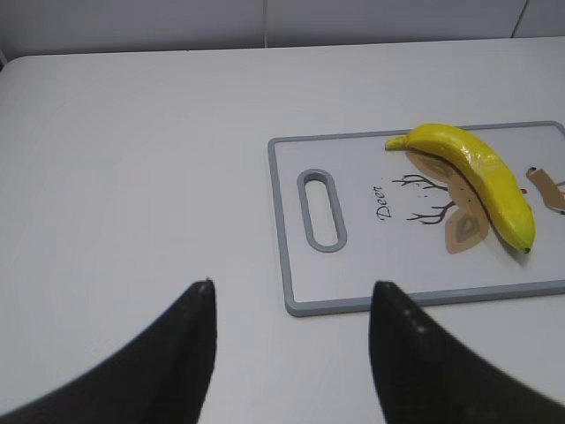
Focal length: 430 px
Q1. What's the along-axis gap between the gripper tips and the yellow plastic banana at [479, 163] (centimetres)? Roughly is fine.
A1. Something like 33 centimetres.

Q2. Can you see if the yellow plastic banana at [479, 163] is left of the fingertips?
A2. no

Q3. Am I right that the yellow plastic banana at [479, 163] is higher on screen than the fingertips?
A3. Yes.

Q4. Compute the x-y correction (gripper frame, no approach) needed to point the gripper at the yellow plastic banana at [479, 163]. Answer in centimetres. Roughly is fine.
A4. Move 20 centimetres to the right and 5 centimetres down.

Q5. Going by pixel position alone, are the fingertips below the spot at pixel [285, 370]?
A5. No.

